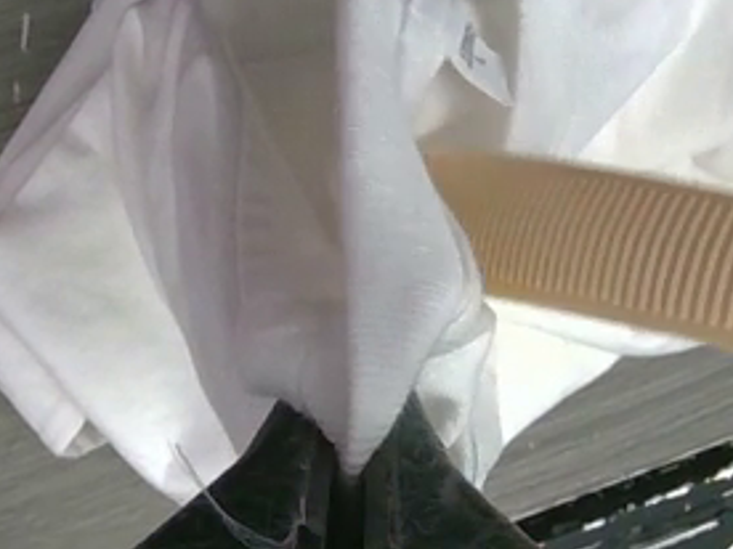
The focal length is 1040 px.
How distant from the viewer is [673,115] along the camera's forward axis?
25.3 cm

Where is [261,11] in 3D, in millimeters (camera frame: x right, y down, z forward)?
(-27, -69, 273)

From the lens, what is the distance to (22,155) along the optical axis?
0.916 ft

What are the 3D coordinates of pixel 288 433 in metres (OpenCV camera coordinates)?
(-0.009, 0.018, 0.117)

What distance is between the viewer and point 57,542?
1.079 ft

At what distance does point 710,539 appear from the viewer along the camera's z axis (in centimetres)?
37.4

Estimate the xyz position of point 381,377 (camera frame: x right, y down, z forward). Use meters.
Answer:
(0.002, 0.012, 0.117)

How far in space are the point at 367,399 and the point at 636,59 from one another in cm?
14.5

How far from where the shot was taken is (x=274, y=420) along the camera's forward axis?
122 millimetres

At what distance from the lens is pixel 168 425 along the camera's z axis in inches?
11.31

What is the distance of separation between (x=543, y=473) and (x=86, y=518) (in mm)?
152

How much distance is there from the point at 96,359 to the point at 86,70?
0.077 metres

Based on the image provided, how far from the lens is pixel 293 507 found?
0.095m

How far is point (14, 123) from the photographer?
30.2 centimetres

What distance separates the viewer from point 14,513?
1.064ft

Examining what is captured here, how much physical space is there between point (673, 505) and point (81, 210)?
23.0 cm
